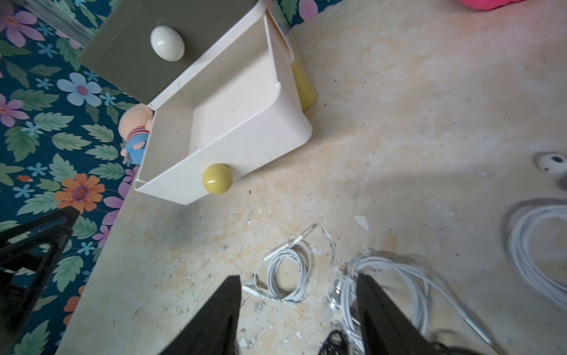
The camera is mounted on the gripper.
Judging by the image, how wide do you think the yellow knob is (centimeters)? Digits only. 2.7
